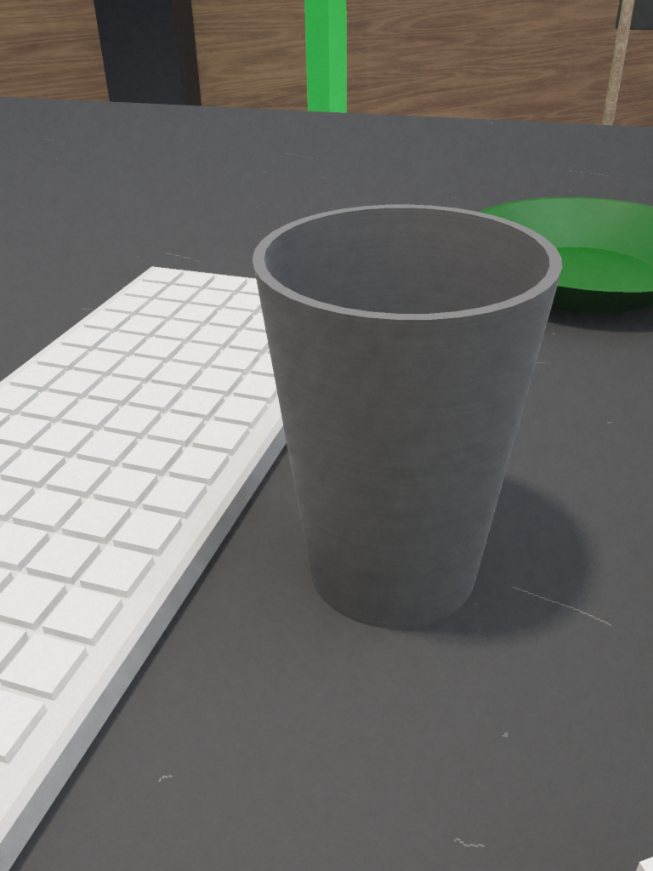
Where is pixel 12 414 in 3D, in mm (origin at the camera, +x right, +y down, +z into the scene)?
(-126, -8, 321)

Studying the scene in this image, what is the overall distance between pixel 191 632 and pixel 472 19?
3.161 metres

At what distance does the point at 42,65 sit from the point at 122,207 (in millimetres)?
2071

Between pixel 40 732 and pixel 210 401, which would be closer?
pixel 40 732

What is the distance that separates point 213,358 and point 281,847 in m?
0.218

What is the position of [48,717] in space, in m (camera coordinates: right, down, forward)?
(-0.070, 0.071, 0.202)

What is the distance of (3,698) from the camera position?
203 millimetres

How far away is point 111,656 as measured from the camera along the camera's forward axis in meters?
0.218

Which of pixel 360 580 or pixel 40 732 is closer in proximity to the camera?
pixel 40 732

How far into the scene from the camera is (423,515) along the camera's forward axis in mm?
212

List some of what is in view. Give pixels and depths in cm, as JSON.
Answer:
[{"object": "plate", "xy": [593, 249], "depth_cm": 48.7}]

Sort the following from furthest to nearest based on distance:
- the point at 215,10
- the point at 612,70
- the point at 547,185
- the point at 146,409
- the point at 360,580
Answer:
1. the point at 215,10
2. the point at 612,70
3. the point at 547,185
4. the point at 146,409
5. the point at 360,580

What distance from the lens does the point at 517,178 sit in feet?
2.054

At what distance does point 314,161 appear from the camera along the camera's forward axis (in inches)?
26.63

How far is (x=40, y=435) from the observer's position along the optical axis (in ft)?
1.009

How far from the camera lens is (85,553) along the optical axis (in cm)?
24.8

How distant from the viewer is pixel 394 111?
116.03 inches

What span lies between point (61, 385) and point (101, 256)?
19.4 centimetres
